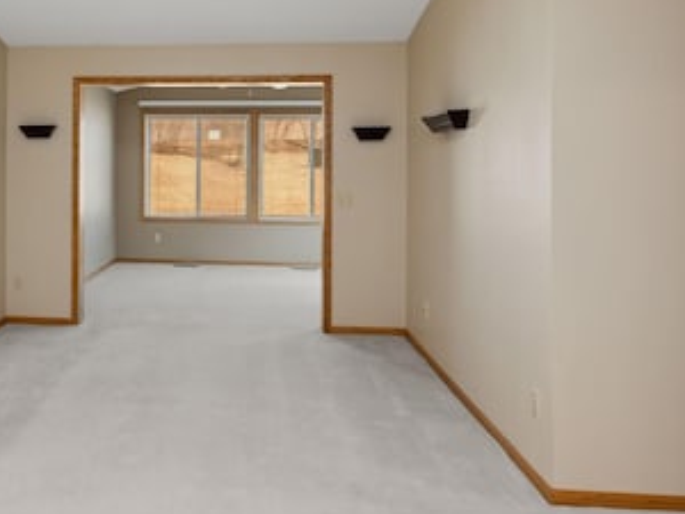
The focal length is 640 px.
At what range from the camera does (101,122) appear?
24.5ft

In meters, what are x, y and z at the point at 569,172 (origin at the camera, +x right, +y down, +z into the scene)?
(0.78, -0.32, 2.53)

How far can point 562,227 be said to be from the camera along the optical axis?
2.56 m

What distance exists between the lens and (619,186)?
2.54 metres

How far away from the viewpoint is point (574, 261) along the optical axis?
101 inches

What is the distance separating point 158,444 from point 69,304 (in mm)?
2322

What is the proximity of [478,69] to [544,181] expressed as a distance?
37.7 inches

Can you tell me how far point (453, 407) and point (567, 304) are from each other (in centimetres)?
124

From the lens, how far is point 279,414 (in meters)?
3.36

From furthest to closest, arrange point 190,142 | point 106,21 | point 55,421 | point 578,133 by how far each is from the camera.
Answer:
point 190,142 > point 106,21 > point 55,421 > point 578,133

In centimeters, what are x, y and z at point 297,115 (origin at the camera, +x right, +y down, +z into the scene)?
(-62, -190, 847)

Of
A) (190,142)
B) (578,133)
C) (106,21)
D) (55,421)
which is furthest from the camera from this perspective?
(190,142)

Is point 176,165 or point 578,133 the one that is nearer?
point 578,133

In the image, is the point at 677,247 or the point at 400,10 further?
the point at 400,10

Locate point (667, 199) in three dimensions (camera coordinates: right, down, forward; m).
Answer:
(1.09, -0.22, 2.56)

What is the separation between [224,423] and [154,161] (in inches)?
234

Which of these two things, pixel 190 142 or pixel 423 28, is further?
pixel 190 142

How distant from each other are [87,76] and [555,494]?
392 centimetres

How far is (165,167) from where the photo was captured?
8.39 metres

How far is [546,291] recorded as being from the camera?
8.63 feet

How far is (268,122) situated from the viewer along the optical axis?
8.43 m

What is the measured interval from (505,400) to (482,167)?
1.06 m

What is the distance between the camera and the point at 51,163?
4571 mm
